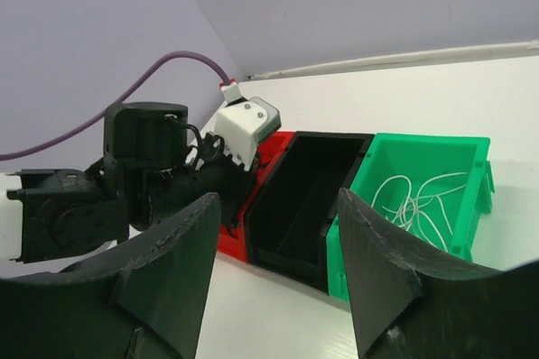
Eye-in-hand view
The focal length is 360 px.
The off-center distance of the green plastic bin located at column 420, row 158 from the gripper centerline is 15 cm to the right.
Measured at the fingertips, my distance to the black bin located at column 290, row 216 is 33 cm.
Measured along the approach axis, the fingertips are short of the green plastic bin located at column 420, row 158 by 16 cm.
